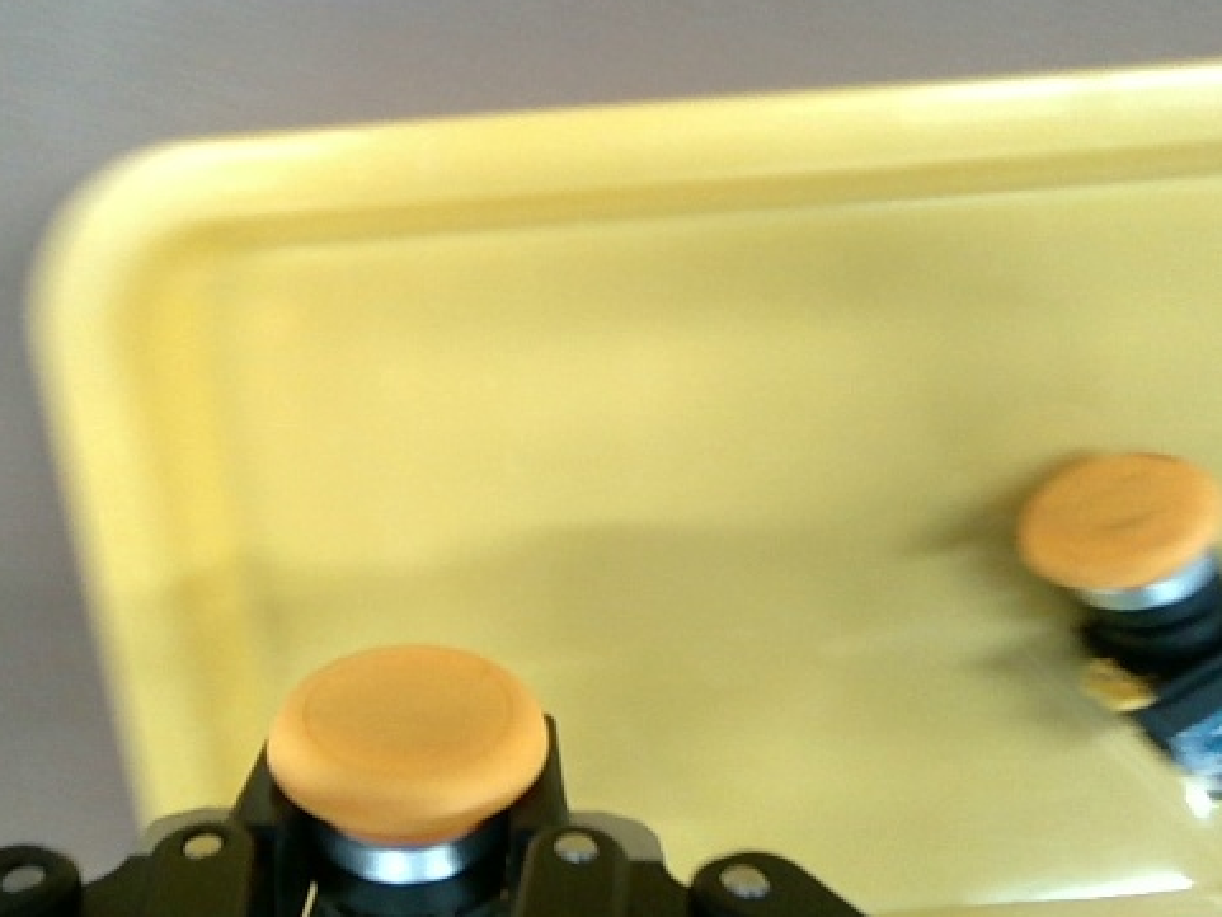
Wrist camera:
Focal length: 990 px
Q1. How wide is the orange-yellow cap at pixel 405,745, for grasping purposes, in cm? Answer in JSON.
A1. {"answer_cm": 4.0}

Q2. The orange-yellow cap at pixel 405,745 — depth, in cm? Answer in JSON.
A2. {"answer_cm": 13.6}

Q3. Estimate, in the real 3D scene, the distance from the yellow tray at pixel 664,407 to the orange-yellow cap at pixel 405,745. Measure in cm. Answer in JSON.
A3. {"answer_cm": 11.0}

